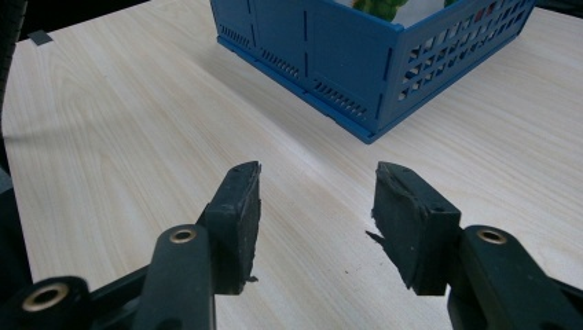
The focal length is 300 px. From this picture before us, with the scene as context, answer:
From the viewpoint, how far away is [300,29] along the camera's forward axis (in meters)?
0.25

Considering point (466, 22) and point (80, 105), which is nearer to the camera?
point (466, 22)

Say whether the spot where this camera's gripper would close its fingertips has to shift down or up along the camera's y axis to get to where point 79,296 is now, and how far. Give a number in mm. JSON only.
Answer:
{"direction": "down", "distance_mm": 18}

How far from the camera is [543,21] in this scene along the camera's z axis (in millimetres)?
365

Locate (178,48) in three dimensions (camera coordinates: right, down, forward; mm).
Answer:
(-142, -146, 375)

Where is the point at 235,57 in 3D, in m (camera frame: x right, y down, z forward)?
(-0.065, -0.127, 0.353)

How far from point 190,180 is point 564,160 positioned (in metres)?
0.29

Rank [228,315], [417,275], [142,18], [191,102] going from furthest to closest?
[142,18], [191,102], [228,315], [417,275]

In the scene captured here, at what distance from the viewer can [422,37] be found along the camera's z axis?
0.20 meters

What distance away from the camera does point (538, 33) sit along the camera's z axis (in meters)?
0.35

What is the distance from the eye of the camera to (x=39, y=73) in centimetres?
35.6

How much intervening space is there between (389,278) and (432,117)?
0.512ft

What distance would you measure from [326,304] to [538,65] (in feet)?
1.08

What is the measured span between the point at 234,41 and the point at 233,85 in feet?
0.24

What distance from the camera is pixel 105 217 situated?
0.22 meters

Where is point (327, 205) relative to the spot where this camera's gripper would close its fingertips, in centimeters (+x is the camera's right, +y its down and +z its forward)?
(1.7, 2.2, 10.0)

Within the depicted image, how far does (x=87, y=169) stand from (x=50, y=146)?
0.191 ft

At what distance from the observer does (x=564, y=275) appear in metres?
0.17

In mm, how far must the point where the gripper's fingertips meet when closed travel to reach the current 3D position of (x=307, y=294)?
92

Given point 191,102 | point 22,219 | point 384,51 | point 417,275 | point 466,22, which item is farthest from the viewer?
point 191,102

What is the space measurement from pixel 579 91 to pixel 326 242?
285mm

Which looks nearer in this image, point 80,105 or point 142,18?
point 80,105

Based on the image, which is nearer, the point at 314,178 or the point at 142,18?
the point at 314,178

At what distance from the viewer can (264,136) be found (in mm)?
262

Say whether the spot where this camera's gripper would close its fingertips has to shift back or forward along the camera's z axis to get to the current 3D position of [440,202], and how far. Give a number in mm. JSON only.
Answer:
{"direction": "back", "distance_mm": 40}

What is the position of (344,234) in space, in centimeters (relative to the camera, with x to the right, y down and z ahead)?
(3.5, 4.6, 19.7)

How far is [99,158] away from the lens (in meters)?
0.26
